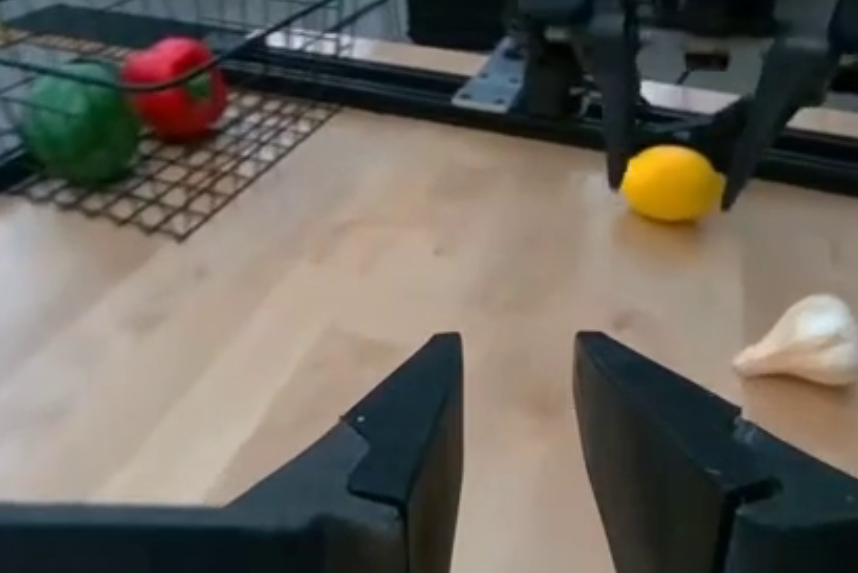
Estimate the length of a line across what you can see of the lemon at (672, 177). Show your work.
Real size ≈ 5.6 cm
Edge pixels: (672, 145), (672, 223)
Size in pixels = 223 − 145 = 78 px
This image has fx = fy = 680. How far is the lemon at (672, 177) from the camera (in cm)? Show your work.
Distance = focal length × real size / size in pixels = 680 × 5.6 / 78 = 48.8 cm
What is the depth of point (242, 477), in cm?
31.7
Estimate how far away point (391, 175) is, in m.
0.549
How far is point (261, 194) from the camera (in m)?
0.519
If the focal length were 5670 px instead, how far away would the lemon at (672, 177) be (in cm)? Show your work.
Distance = focal length × real size / size in pixels = 5670 × 5.6 / 78 = 407.1 cm
